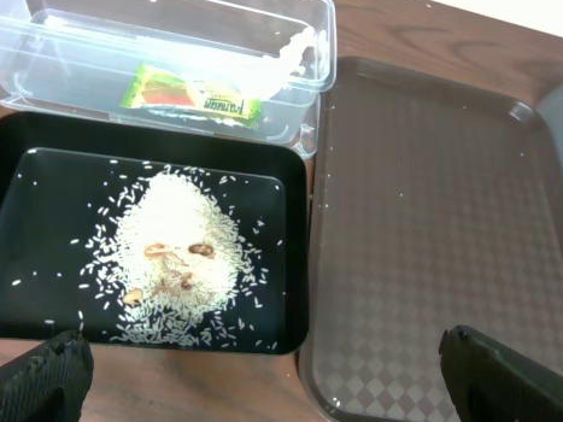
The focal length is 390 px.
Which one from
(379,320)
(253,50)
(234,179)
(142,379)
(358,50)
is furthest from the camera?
(358,50)

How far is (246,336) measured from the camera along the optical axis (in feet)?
1.05

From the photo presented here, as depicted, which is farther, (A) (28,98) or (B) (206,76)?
(A) (28,98)

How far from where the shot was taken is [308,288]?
0.32 meters

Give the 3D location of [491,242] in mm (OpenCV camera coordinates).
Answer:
(221, 34, 423)

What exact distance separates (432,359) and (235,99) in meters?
0.29

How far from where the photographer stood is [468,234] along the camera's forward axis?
421mm

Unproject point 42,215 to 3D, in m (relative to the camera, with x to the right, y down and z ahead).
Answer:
(-0.206, 0.004, 0.327)

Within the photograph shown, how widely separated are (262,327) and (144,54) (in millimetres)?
243

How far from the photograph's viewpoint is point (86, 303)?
303mm

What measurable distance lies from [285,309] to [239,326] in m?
0.04

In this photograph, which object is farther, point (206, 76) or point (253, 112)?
point (253, 112)

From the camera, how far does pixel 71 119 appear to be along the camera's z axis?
33.9cm

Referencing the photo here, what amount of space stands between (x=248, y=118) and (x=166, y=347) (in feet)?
0.74

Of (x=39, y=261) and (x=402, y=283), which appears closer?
(x=39, y=261)

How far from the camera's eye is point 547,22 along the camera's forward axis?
24.89 inches

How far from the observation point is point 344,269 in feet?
1.22

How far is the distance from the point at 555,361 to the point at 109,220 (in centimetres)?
43.1

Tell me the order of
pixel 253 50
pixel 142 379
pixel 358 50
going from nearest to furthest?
pixel 142 379 → pixel 253 50 → pixel 358 50

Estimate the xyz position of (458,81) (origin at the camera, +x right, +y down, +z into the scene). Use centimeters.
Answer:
(23.9, -17.5, 53.8)

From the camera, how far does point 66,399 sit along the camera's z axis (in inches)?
3.26

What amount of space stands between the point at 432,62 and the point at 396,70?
8.1cm

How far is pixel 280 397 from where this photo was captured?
309 mm
